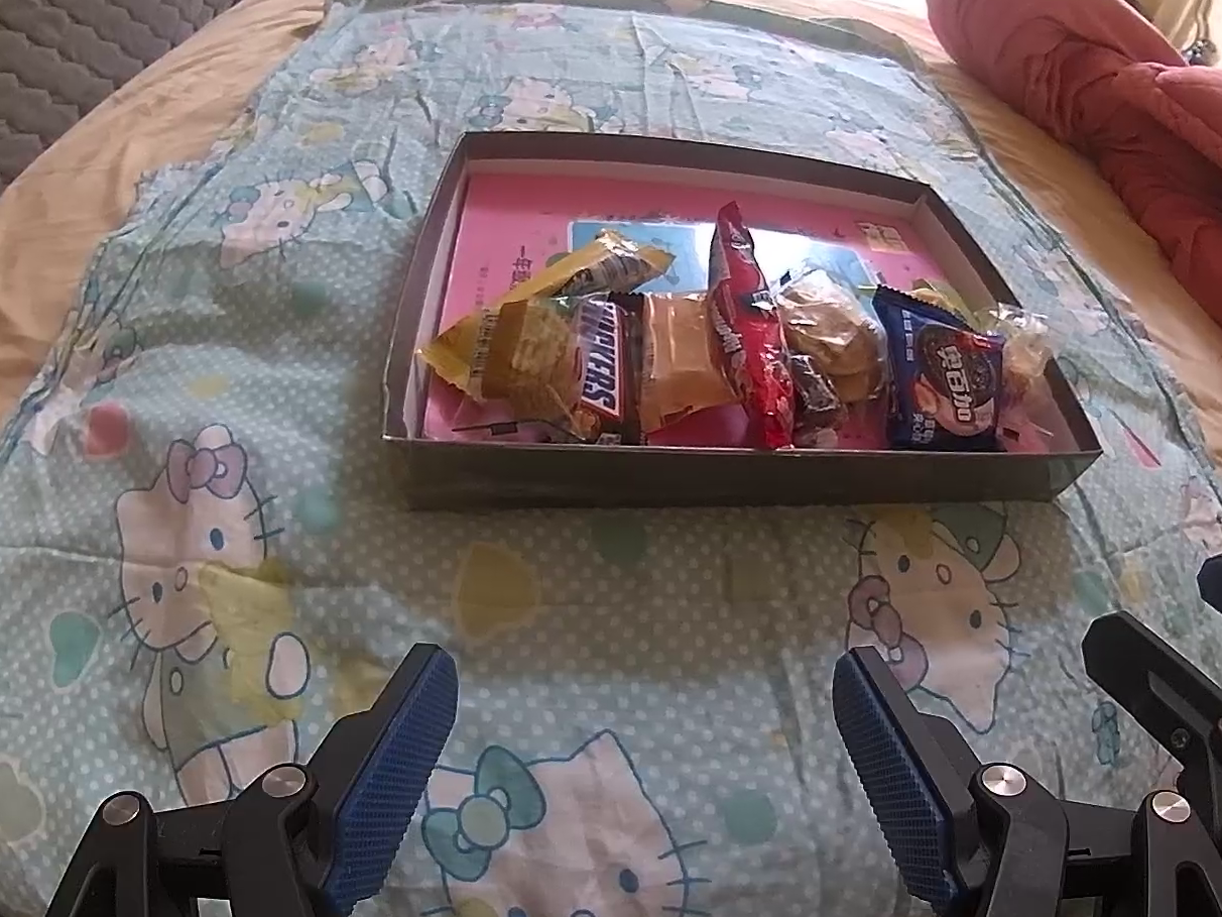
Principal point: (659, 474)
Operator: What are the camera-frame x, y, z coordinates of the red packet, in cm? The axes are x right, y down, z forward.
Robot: (3.5, -6.2, 22.5)
